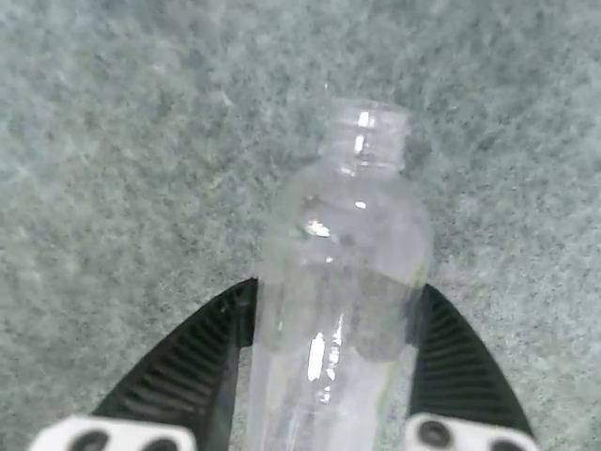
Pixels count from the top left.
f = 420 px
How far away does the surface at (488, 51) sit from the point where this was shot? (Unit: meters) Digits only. 0.133
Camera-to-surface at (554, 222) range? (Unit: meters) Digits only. 0.155
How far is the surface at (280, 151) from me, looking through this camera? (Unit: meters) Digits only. 0.133
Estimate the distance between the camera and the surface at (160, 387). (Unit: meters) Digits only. 0.088
